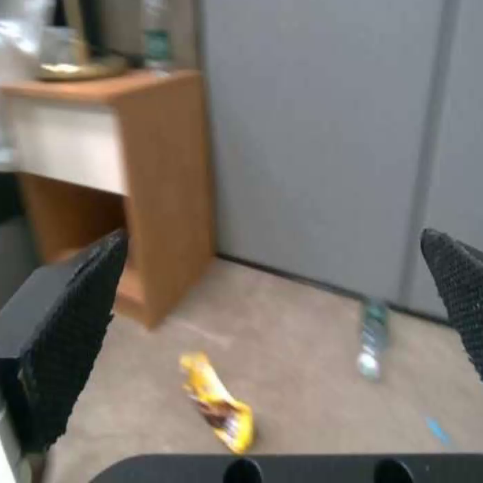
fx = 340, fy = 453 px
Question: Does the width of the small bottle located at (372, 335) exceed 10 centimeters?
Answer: no

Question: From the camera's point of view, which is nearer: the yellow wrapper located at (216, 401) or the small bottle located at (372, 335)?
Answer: the yellow wrapper

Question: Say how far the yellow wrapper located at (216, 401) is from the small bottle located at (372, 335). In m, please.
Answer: 0.366 meters

